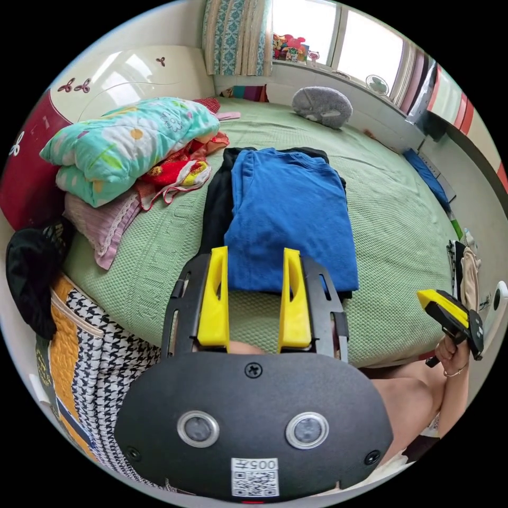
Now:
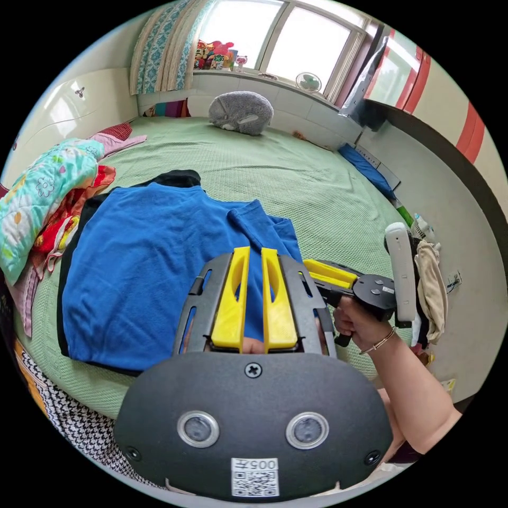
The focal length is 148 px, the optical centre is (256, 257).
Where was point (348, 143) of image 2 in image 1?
[412, 148]
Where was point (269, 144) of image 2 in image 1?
[350, 139]
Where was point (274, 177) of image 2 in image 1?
[367, 171]
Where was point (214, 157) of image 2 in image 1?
[317, 144]
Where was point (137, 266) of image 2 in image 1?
[316, 206]
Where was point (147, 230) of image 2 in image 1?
[315, 184]
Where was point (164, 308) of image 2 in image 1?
[337, 240]
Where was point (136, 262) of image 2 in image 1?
[315, 203]
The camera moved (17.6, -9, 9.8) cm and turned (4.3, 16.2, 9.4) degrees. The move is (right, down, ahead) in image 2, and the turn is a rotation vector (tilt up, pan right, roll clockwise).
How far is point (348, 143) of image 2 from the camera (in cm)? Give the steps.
Same point in image 1: (412, 148)
Lens distortion: too large to triangulate
Depth by eye ≈ 106.0 cm
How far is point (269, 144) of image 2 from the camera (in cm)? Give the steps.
Same point in image 1: (350, 139)
Lens distortion: too large to triangulate
Depth by eye ≈ 69.3 cm
